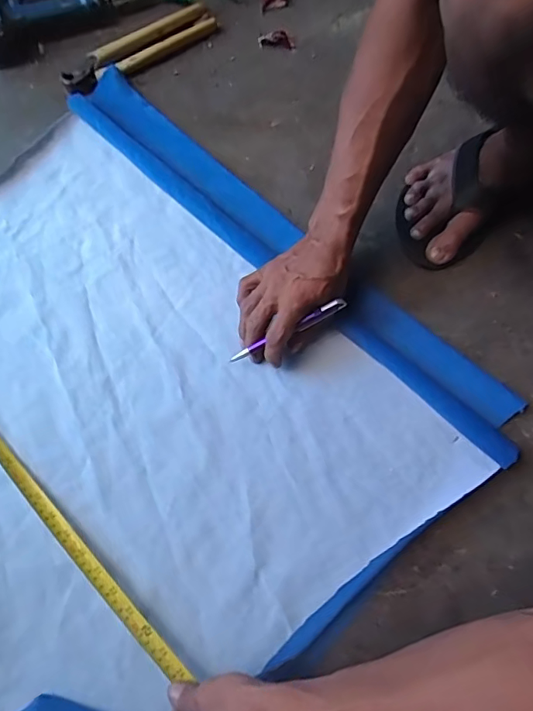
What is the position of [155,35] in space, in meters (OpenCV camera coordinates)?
(-0.149, -0.428, 0.671)

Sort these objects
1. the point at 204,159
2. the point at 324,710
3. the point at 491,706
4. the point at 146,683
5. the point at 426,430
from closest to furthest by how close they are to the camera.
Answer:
the point at 491,706
the point at 324,710
the point at 146,683
the point at 426,430
the point at 204,159

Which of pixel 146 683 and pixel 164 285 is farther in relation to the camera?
pixel 164 285

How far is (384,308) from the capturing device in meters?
0.601

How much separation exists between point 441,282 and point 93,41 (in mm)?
561

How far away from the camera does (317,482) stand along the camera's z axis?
0.553 m

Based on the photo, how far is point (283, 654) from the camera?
0.495 meters

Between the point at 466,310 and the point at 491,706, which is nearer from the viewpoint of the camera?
the point at 491,706

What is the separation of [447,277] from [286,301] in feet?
0.734

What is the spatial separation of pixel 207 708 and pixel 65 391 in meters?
0.340

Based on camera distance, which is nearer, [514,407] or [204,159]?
[514,407]

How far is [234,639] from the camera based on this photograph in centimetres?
49.8

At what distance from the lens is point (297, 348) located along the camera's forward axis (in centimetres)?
57.1

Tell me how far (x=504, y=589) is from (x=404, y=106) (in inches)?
19.59

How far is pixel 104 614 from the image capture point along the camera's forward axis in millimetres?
511

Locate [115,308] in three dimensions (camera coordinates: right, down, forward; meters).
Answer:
(-0.176, -0.055, 0.587)

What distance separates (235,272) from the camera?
2.005 feet

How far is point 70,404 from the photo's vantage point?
55.8 cm

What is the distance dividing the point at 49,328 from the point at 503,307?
542 millimetres

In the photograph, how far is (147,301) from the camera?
0.591m

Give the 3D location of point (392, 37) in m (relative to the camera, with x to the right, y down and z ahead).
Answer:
(0.104, -0.264, 0.416)

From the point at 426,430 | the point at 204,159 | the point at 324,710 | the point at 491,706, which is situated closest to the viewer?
the point at 491,706

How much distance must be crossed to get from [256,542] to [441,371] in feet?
0.950
